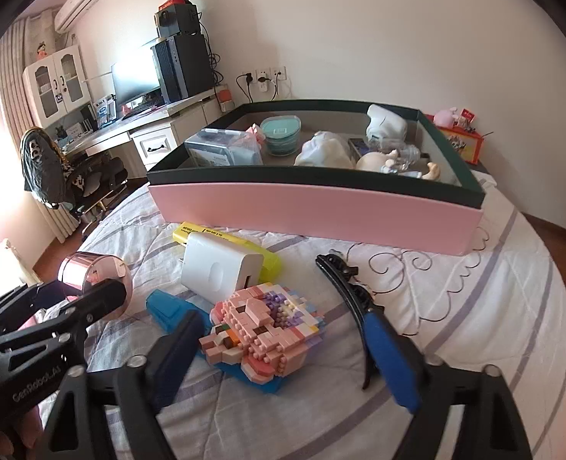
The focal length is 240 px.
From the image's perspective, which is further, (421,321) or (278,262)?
(278,262)

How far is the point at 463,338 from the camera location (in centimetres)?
10.0

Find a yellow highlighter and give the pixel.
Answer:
[195, 232]

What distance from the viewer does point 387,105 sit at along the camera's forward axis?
0.285 metres

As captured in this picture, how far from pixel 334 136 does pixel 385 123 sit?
105 millimetres

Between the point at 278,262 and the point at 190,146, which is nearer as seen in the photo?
the point at 278,262

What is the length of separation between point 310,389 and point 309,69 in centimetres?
133.8

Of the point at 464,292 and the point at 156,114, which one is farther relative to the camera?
the point at 156,114

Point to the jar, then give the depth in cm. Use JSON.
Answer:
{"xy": [92, 270], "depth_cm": 11.1}

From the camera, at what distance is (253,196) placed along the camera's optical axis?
0.564 ft

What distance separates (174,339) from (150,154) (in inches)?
47.10

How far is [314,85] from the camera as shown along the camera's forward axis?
1101 millimetres

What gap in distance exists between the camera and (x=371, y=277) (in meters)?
0.146

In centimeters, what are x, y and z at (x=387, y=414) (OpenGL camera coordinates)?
(5.2, -8.9, -8.1)

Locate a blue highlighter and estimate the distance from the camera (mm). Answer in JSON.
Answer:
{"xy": [168, 309], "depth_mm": 127}

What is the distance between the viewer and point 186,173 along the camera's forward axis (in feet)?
0.583

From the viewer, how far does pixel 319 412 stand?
3.50 inches

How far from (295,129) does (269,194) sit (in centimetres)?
14.8

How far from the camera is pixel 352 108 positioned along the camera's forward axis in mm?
306

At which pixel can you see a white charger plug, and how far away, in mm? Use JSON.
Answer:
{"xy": [222, 266], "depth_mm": 131}

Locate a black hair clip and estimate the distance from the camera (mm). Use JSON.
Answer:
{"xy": [349, 291], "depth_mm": 133}

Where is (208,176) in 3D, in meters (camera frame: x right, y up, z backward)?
(-0.058, 0.042, -0.173)
